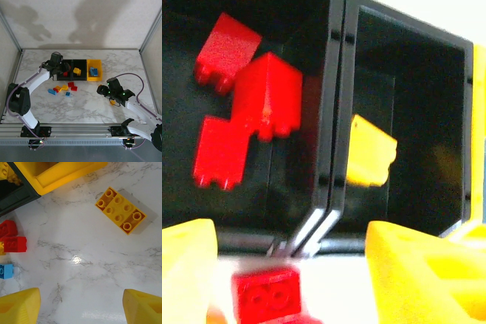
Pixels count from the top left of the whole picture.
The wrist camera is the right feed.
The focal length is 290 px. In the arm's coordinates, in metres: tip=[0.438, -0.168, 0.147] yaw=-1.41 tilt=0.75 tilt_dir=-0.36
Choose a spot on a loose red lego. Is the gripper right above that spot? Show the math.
Loose red lego: pixel (267, 294)
Where the gripper would land: (218, 203)
Error right in the image ≈ 0.034 m
Error up in the image ≈ -0.064 m
Image right, in the arm's axes = (cos(yaw), sin(yaw)) = (cos(-1.41), sin(-1.41)) = (0.160, -0.987)
Image up, in the arm's axes = (-sin(yaw), cos(yaw)) = (0.987, 0.160)
Move = error right × image right + error up × image up = 0.034 × (0.160, -0.987) + (-0.064) × (0.987, 0.160) = (-0.058, -0.044) m
Goal = tip + move = (0.438, -0.168) + (-0.058, -0.044) = (0.380, -0.212) m
Distance to move = √((-0.058)² + (-0.044)²) = 0.073 m
Lined up (within 0.02 m)? 0.073 ≥ 0.02, so no
